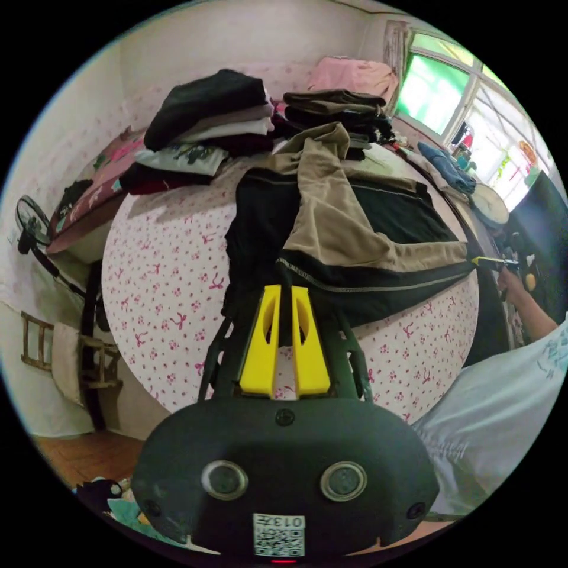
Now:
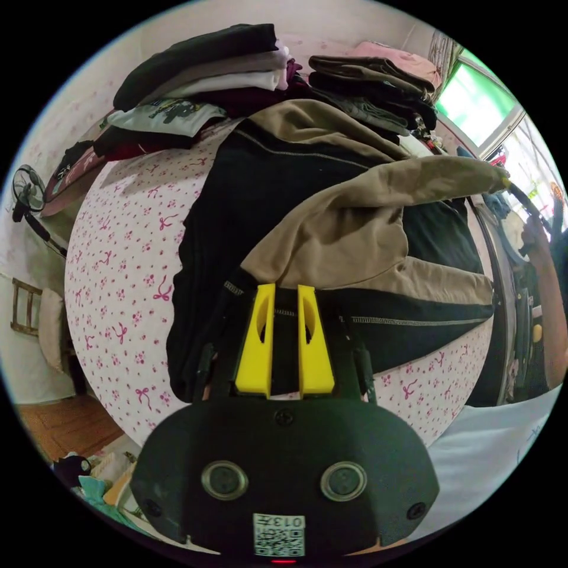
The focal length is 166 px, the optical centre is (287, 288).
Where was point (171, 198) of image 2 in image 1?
[207, 222]
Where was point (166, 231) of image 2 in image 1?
[210, 244]
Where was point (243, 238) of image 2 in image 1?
[271, 241]
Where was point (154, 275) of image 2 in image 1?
[207, 273]
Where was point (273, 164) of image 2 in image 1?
[277, 193]
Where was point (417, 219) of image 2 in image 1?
[385, 213]
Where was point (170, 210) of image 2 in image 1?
[208, 230]
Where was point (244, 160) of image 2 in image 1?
[257, 192]
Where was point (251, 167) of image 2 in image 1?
[263, 196]
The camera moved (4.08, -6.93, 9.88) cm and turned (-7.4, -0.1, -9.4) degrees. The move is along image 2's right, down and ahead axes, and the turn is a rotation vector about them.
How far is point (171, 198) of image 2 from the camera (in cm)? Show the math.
Match in image 1: (207, 222)
Lens distortion: too large to triangulate
Depth ~ 21.1 cm
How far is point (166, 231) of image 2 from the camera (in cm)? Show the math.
Match in image 1: (210, 244)
Lens distortion: too large to triangulate
Depth ~ 19.7 cm
